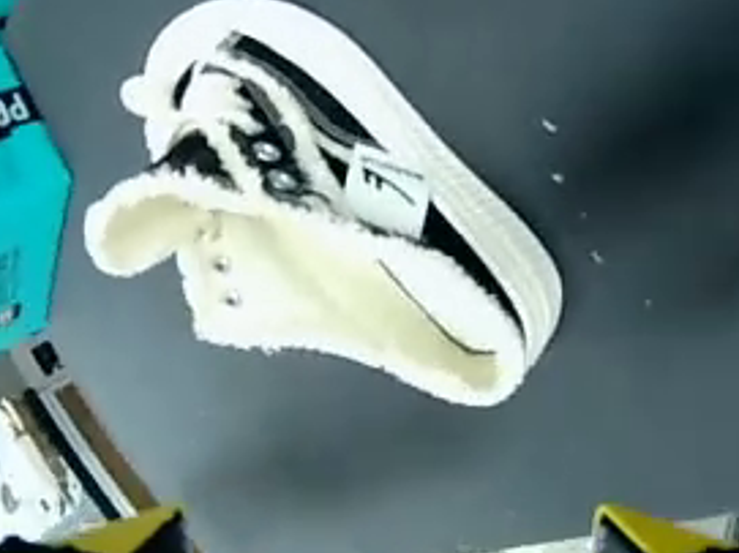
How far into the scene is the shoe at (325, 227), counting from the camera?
I'd say 20.4 cm.
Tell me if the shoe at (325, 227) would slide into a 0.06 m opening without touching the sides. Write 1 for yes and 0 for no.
0
